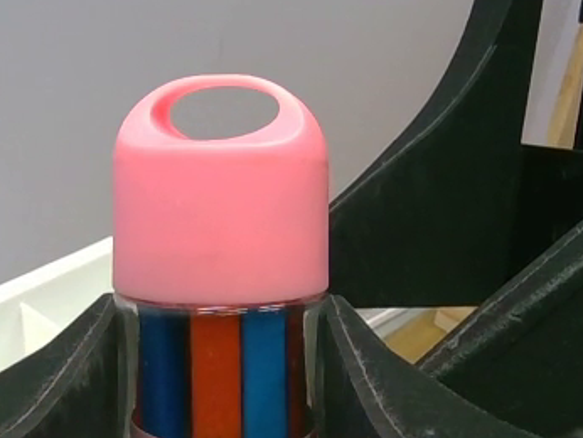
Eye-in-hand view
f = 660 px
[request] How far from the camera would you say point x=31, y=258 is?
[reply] Approx. 41.0 centimetres
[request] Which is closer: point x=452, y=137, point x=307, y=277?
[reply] Point x=307, y=277
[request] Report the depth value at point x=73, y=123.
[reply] Approx. 39.5 centimetres
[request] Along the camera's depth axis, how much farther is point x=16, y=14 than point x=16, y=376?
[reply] Approx. 25.0 centimetres
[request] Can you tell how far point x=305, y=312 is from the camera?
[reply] Approx. 11.8 centimetres
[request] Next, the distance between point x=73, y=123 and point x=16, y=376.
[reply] Approx. 32.4 centimetres
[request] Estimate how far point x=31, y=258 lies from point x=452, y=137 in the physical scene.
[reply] Approx. 31.0 centimetres
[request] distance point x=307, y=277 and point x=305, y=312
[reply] Approx. 0.6 centimetres
